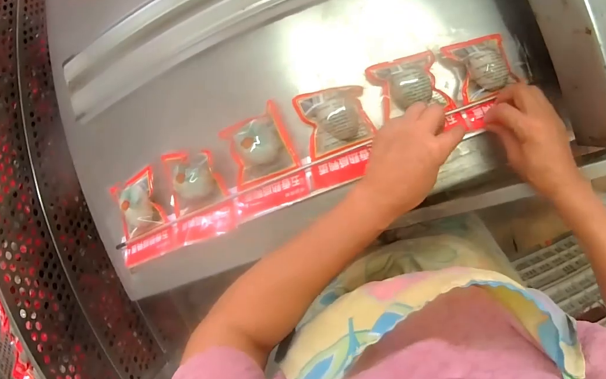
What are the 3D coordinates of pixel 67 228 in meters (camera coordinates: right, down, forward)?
(-0.471, 0.073, 0.593)

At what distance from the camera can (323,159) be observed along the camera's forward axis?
415mm

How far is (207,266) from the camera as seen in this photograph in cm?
51.6

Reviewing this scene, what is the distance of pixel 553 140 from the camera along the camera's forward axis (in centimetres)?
28.9

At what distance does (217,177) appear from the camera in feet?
1.466

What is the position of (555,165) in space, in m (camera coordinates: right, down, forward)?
(0.244, -0.024, 0.287)

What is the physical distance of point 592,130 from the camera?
0.946 feet

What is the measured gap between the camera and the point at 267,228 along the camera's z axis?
505 mm

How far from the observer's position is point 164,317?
2.554 ft

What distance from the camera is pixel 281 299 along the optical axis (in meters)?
0.297

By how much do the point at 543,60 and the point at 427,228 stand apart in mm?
302

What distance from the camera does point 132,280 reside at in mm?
521

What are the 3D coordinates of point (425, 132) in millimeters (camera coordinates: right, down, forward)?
(115, -55, 323)
